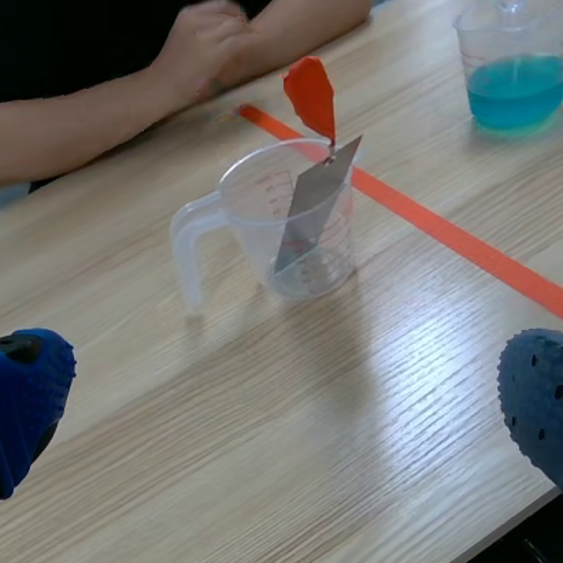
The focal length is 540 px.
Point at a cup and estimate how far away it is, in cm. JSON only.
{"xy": [299, 254], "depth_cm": 35.4}
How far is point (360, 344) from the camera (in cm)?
35.7
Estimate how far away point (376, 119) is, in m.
0.533
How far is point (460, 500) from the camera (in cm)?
27.4
